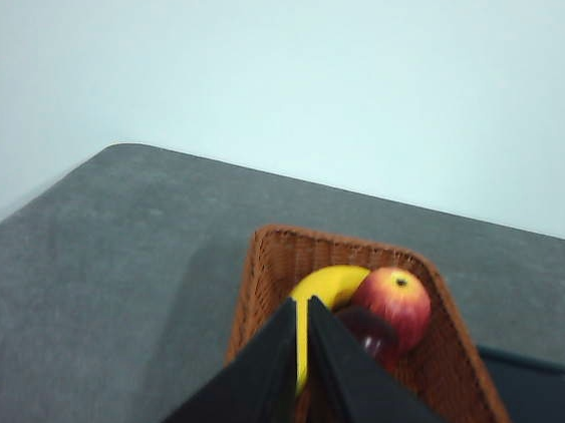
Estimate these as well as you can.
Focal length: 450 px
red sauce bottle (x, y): Red sauce bottle not visible.
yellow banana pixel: x=326, y=285
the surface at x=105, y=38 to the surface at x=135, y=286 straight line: 17.0 inches.
